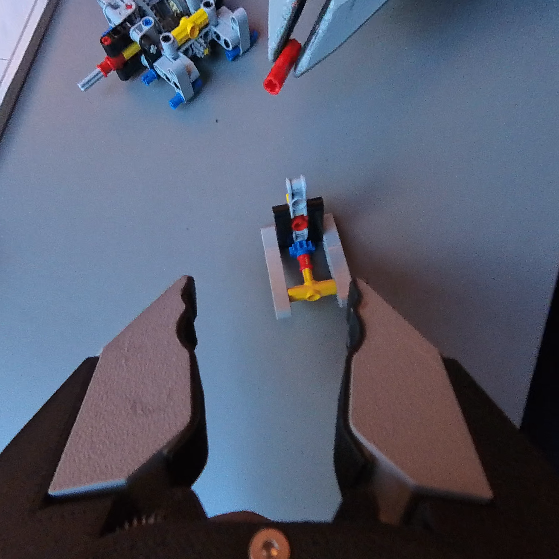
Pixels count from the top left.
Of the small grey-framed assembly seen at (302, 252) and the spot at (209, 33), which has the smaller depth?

small grey-framed assembly seen at (302, 252)

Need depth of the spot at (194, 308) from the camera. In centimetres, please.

12.7

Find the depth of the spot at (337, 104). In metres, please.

0.219

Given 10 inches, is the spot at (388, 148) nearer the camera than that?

Yes

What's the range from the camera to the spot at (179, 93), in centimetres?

21.6

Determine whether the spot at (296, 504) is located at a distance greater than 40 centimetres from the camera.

No

